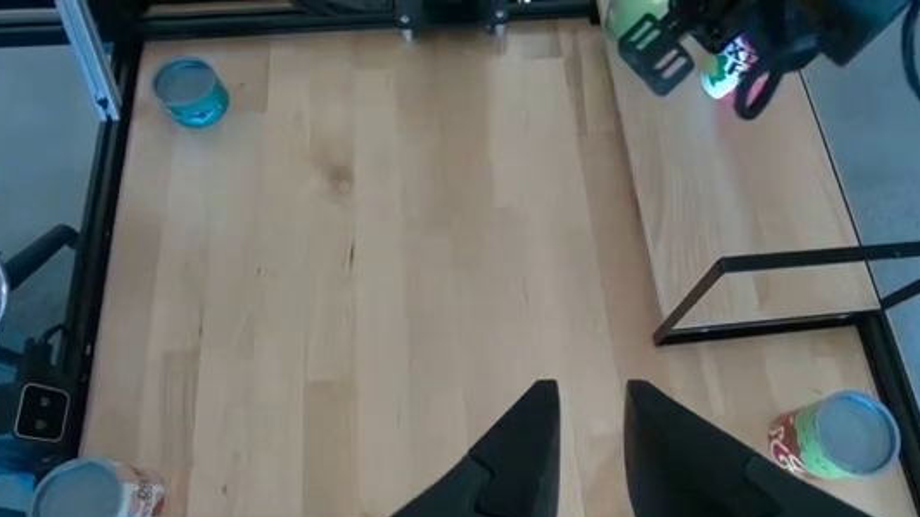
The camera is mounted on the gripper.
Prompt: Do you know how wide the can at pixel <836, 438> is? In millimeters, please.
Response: 64 millimeters

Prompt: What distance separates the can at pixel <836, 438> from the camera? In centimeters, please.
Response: 42.5 centimeters

